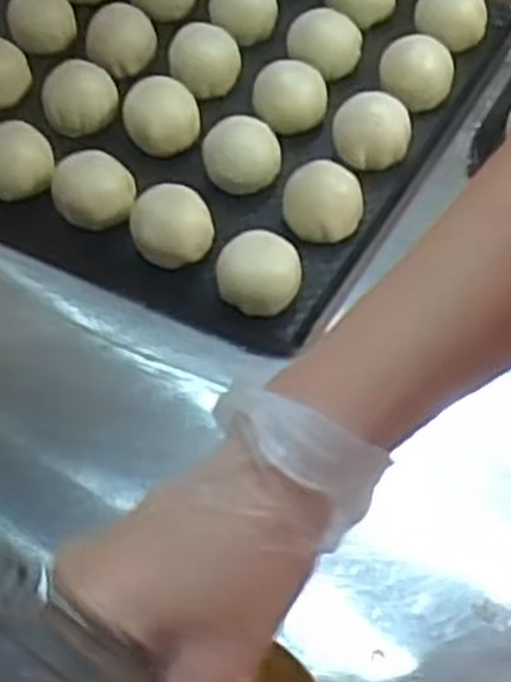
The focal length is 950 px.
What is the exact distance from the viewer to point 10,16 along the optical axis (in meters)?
0.755

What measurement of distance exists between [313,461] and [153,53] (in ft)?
1.730

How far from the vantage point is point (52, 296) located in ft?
2.048

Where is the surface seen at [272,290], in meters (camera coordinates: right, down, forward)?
(0.011, -0.030, 0.570)

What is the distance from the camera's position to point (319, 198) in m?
0.598

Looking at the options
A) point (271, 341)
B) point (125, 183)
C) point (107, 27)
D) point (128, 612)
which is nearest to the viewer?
point (128, 612)

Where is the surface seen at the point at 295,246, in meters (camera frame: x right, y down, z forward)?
(0.026, -0.060, 0.600)

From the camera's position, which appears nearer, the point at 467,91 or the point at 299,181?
the point at 299,181

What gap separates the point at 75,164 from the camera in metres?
0.631

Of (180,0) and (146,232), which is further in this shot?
(180,0)

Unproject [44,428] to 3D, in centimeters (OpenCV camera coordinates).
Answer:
(-12.6, 5.3, 57.5)

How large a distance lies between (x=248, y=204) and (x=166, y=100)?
94 mm

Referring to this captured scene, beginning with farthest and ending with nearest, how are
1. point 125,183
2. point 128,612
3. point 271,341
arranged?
point 125,183
point 271,341
point 128,612

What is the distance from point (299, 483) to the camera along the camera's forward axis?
0.922ft

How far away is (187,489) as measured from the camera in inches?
11.46

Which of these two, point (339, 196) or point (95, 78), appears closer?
point (339, 196)

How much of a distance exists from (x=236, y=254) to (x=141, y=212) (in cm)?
7.2

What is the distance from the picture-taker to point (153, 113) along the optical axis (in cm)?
66.0

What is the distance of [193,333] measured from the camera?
581mm

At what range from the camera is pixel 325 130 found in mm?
681

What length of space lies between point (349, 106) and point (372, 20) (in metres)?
0.148

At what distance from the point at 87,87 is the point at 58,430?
0.255 meters

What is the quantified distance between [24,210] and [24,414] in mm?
152
